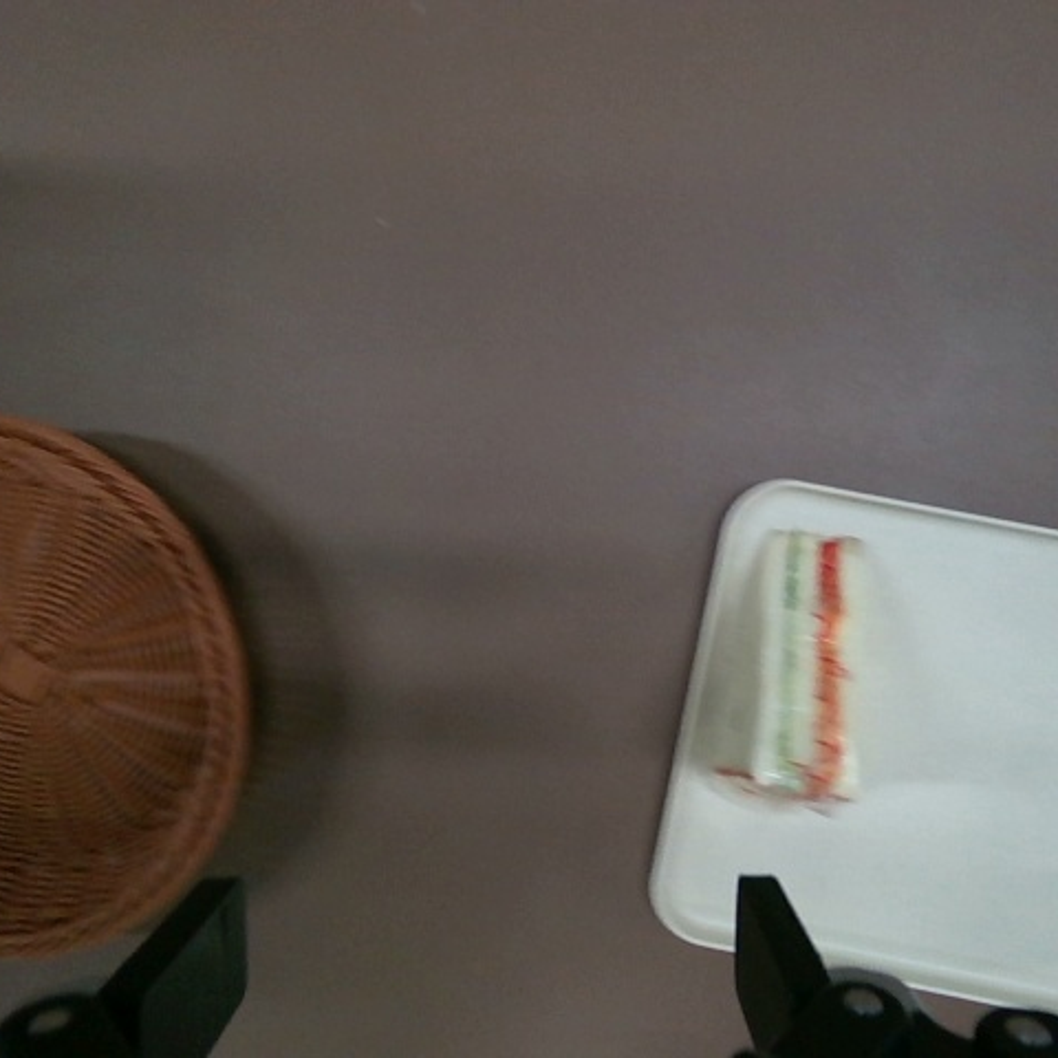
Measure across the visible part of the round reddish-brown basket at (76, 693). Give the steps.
Actual size: about 26.7 cm
Edge pixels: (72, 439), (72, 946)
Size in the image = 946 - 439 = 507 px
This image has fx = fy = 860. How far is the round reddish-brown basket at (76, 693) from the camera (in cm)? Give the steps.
Distance = focal length * actual size / size in the image = 860 * 26.7 / 507 = 45.3 cm
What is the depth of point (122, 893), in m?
0.453
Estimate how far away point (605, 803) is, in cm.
48.0
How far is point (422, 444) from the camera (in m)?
0.468
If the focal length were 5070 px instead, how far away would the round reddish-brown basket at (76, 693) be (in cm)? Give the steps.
Distance = focal length * actual size / size in the image = 5070 * 26.7 / 507 = 267.0 cm
